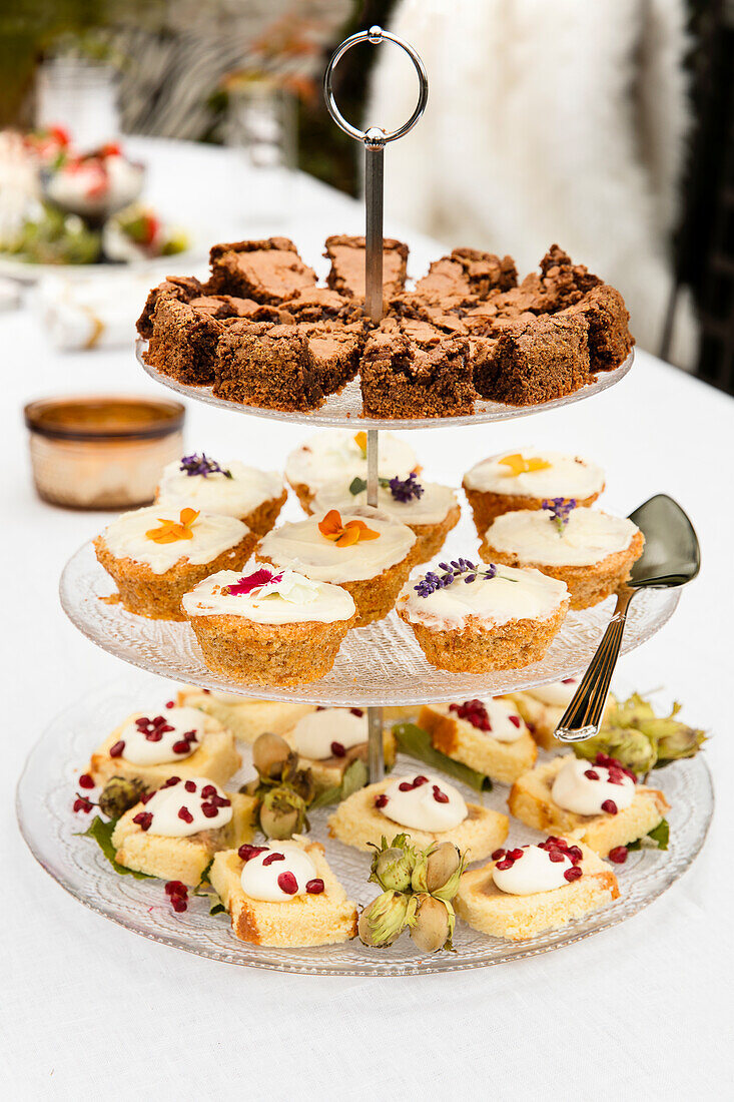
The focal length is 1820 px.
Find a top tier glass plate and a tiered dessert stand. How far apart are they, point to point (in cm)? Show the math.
Top tier glass plate: pixel (351, 404), depth ≈ 74.4 cm
Tiered dessert stand: pixel (349, 682), depth ≈ 75.6 cm
Offset in the image plane ≈ 11.5 cm
Depth offset = 75.6 - 74.4 = 1.2 cm
Distance = sqrt(offset in the image plane^2 + depth offset^2) = sqrt(11.5^2 + 1.2^2) = 11.6 cm
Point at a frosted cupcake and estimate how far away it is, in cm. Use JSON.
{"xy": [267, 625], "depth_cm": 74.5}
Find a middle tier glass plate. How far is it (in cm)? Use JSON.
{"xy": [360, 653], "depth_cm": 79.8}
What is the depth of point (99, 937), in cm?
76.3
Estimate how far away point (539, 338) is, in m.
0.736
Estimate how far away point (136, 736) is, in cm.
84.7
